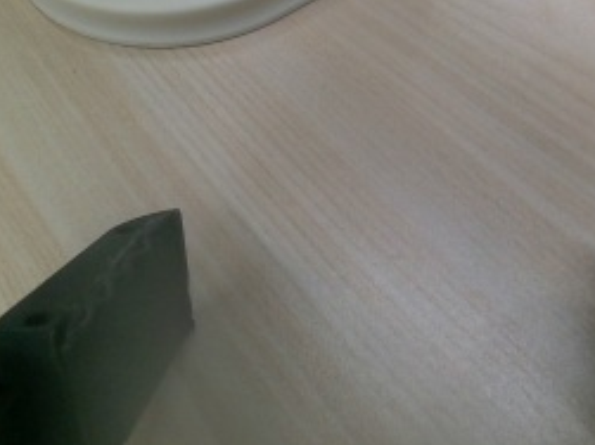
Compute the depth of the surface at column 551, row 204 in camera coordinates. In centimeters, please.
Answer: 10.9 centimeters
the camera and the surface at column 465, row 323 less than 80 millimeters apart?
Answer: no
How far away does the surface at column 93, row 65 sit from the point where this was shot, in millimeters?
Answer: 142 millimeters
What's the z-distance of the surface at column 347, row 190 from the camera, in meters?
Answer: 0.117 meters
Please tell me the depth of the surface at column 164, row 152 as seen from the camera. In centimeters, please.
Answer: 12.7 centimeters
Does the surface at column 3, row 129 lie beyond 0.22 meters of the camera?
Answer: no
